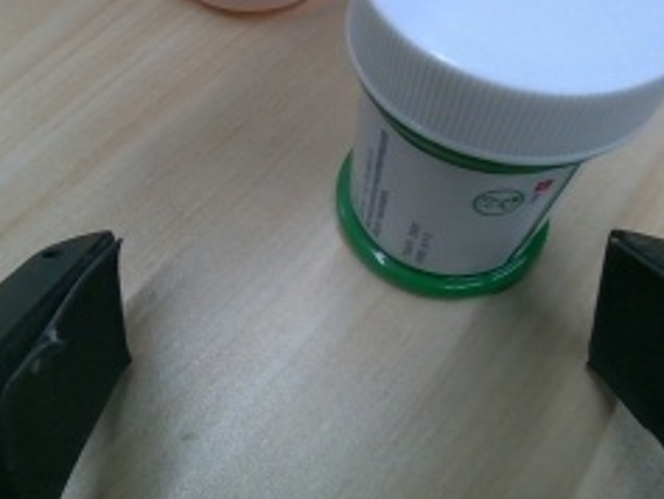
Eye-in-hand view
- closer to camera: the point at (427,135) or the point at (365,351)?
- the point at (427,135)
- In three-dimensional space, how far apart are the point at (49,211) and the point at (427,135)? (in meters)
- 0.076 metres
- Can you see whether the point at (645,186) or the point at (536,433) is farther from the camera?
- the point at (645,186)
